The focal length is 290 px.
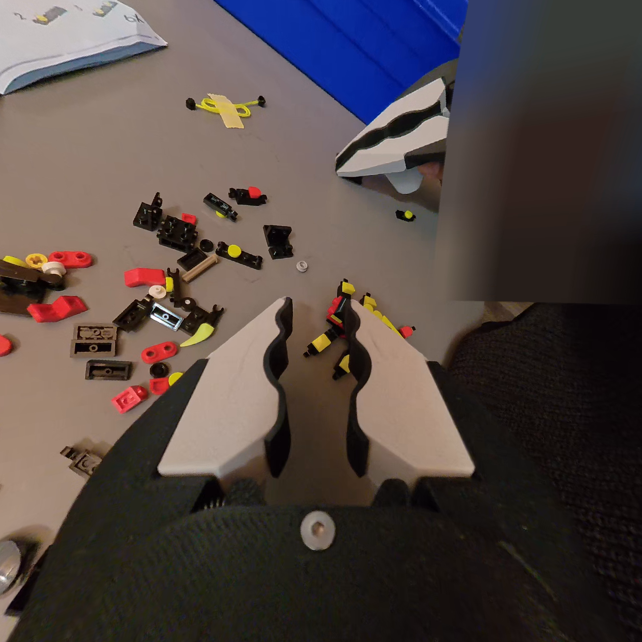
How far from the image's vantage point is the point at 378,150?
0.248m

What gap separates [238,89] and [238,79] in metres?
0.015

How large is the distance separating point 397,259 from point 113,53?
254 mm

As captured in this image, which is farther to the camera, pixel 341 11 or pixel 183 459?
pixel 341 11

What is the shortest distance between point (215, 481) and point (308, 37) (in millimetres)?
390

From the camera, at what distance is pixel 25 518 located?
0.105m

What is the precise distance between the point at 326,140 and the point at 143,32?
0.517ft

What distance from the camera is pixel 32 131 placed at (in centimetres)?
16.4

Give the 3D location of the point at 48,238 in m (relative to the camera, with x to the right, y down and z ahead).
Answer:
(-0.134, -0.040, 0.146)

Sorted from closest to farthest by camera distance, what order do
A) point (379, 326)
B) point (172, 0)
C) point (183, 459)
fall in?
point (183, 459)
point (379, 326)
point (172, 0)

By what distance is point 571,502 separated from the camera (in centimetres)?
14.4

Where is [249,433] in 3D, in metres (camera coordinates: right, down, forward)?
(-0.017, 0.027, 0.070)

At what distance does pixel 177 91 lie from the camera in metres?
0.227

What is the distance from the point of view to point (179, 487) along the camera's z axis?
0.059 metres

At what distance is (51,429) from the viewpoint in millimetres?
118

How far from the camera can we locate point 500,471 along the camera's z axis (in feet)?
0.203

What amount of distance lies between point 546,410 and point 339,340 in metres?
0.137

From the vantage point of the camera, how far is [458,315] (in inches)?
10.95

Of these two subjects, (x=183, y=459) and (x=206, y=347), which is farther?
(x=206, y=347)

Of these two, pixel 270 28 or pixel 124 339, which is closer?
pixel 124 339

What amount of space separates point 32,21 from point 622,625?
43.5cm

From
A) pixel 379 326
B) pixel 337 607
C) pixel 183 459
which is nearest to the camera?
pixel 337 607

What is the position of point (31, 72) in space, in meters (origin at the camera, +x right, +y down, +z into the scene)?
(-0.163, -0.139, 0.171)
